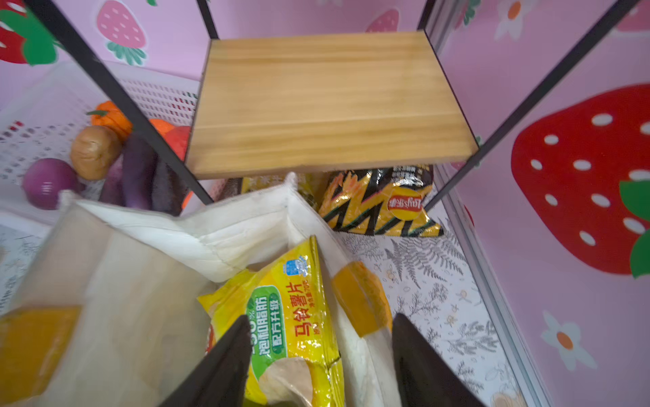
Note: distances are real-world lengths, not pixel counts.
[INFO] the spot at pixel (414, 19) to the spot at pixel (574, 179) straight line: 352 millimetres
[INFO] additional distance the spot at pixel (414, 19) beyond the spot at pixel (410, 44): 115 millimetres
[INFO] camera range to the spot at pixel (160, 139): 171 millimetres
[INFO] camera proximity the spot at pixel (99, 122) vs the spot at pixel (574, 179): the spot at pixel (574, 179)
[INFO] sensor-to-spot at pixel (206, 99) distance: 255 millimetres
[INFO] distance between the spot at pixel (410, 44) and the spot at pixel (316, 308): 326 millimetres
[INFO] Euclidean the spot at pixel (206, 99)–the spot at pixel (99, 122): 286 millimetres
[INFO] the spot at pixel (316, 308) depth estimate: 157 millimetres
